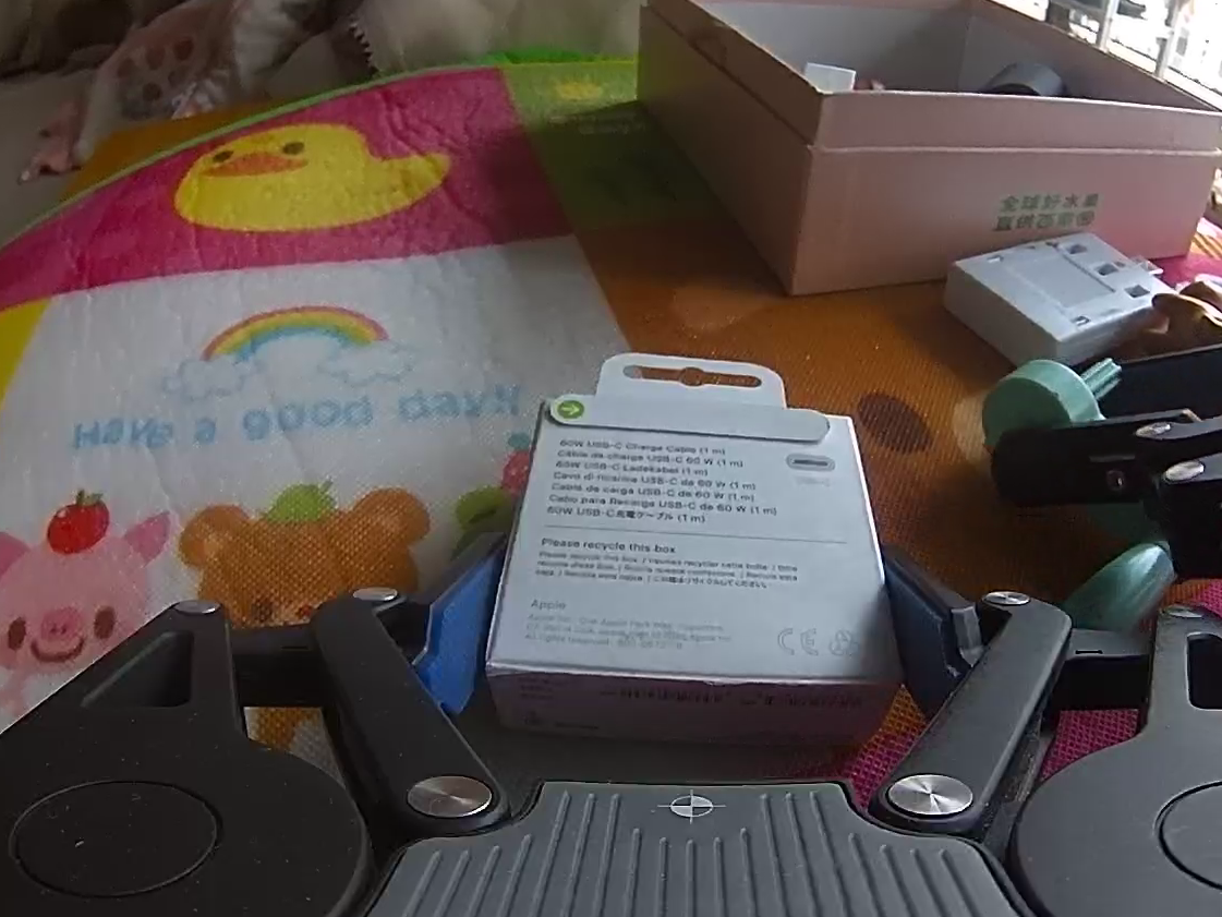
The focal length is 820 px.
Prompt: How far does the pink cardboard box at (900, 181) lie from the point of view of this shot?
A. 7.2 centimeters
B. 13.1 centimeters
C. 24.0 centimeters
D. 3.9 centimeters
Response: C. 24.0 centimeters

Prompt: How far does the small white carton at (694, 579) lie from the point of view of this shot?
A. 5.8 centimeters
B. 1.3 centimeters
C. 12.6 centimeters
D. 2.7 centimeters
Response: C. 12.6 centimeters

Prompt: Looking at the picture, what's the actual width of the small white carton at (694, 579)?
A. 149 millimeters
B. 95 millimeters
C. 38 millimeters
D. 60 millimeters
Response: D. 60 millimeters

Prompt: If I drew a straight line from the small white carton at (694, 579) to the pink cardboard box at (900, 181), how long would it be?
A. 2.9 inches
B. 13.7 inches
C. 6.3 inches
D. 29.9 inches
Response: C. 6.3 inches

